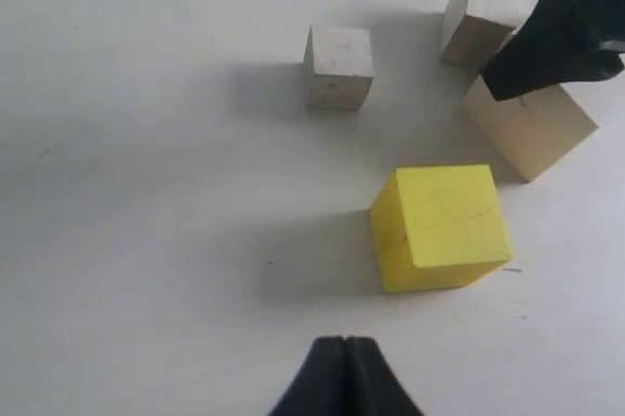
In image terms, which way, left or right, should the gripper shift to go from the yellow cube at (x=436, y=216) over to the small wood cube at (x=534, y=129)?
right

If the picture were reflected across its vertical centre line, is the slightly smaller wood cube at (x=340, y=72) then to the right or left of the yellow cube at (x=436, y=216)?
right

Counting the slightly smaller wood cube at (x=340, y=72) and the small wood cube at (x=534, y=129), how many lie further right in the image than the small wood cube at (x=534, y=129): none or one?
none

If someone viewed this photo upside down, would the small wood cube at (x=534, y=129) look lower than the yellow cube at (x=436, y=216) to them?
yes

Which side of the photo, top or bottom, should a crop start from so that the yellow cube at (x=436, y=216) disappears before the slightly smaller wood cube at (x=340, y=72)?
bottom

